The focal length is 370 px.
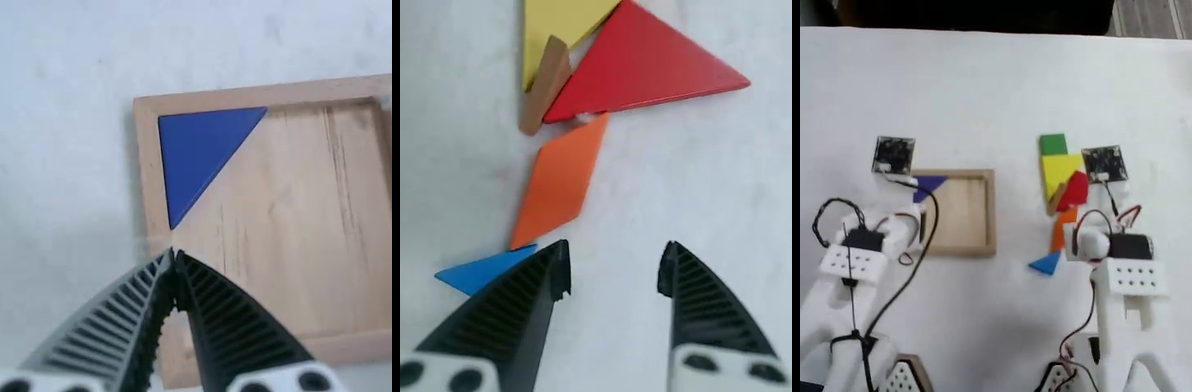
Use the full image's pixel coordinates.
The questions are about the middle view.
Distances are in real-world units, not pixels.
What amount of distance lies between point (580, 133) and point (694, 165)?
58 millimetres

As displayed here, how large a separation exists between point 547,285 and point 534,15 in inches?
4.77

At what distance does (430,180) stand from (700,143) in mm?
129

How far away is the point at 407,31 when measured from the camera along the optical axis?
0.552 feet

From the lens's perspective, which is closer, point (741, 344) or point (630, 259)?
point (741, 344)

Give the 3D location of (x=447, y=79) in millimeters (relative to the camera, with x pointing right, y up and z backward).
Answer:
(-70, 54, -170)

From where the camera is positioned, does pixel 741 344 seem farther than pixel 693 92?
No

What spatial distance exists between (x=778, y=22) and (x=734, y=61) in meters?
0.029

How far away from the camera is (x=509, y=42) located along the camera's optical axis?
0.172m

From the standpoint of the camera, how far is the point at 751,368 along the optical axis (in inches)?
3.00

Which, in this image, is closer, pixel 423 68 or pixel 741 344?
pixel 741 344

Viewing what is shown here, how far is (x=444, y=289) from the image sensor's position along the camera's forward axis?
0.176 m

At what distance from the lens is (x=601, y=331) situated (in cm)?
18.2

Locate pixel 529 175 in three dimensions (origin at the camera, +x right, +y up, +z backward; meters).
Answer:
(-0.032, 0.010, -0.175)

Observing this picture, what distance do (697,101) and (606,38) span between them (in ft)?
0.171

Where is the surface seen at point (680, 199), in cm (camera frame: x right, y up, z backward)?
(4.1, -0.1, -18.1)

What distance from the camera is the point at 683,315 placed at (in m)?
0.093

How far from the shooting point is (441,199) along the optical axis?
17.3 cm

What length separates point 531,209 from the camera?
0.169 meters

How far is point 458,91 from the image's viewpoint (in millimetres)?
171

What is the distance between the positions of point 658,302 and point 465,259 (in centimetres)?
9.5
